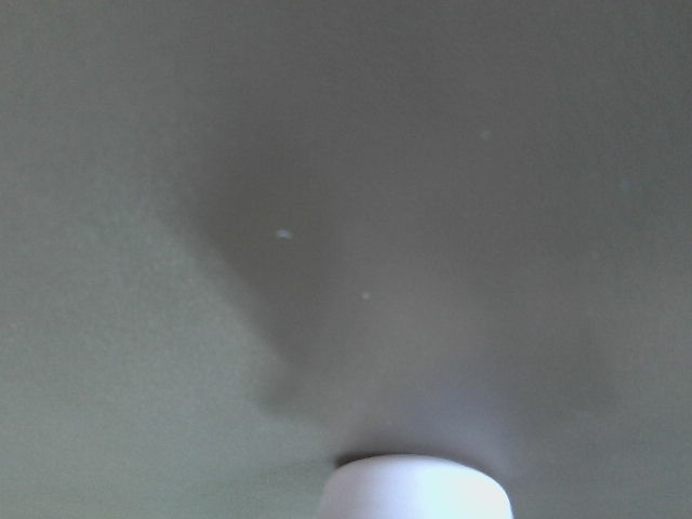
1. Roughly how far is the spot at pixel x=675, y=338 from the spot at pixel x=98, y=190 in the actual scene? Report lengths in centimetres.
10.5 cm
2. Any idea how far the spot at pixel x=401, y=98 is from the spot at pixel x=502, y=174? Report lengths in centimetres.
1.8 cm
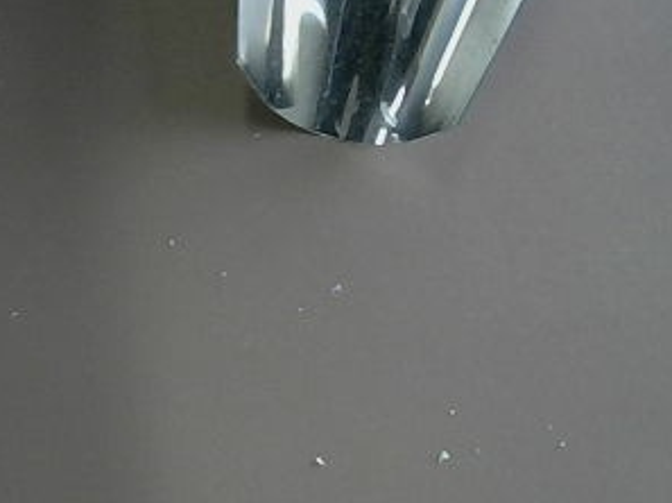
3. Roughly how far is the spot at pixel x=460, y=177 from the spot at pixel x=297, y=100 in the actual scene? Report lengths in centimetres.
5.8 cm
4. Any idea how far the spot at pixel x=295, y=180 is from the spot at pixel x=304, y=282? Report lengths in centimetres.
3.2 cm
